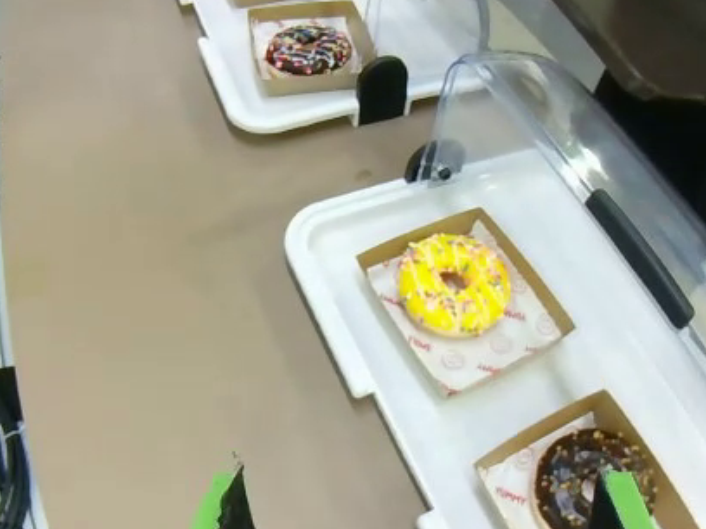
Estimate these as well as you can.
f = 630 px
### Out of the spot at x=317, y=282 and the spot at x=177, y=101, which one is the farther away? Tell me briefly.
The spot at x=177, y=101, by depth.

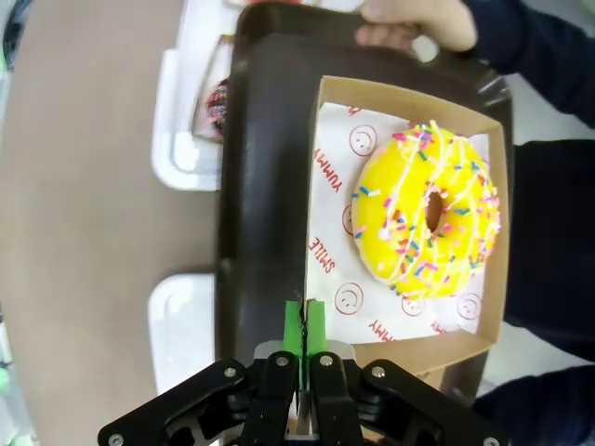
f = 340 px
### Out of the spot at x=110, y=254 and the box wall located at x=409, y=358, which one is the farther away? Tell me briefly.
The spot at x=110, y=254, by depth.

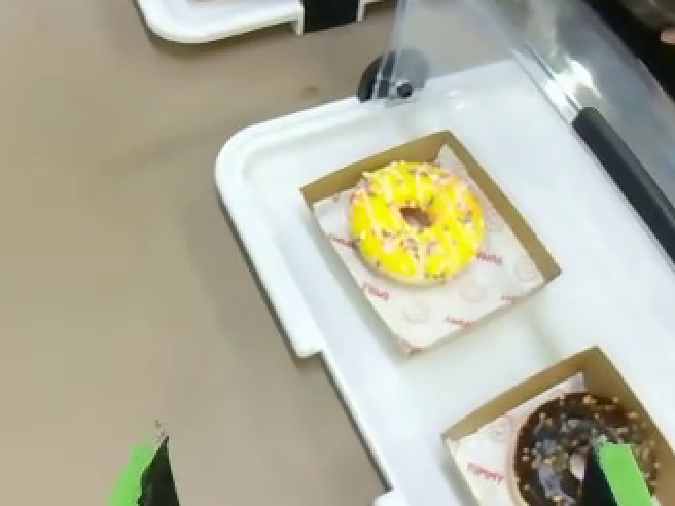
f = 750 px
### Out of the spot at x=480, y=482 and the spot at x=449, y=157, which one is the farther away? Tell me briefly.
The spot at x=449, y=157, by depth.

